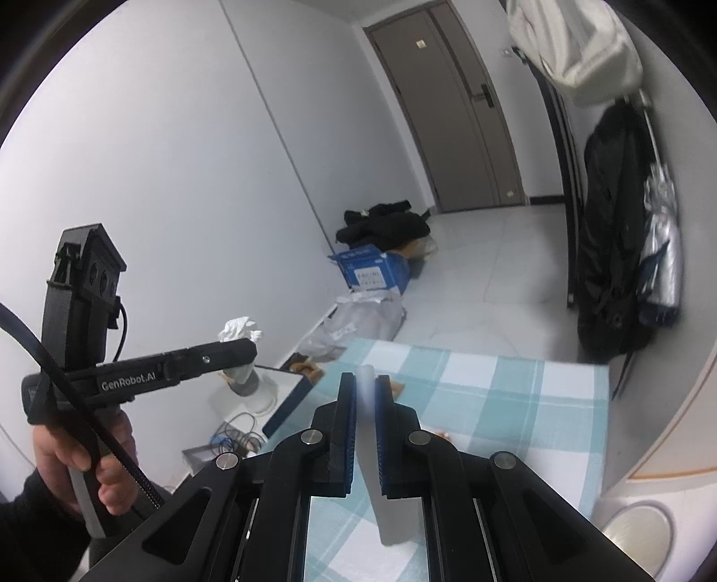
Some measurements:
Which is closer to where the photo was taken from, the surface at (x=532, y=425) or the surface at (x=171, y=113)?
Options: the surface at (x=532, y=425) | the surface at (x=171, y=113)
the surface at (x=532, y=425)
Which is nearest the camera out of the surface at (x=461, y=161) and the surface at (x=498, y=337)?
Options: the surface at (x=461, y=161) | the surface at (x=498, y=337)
the surface at (x=498, y=337)
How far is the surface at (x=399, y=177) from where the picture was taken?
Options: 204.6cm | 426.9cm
204.6cm
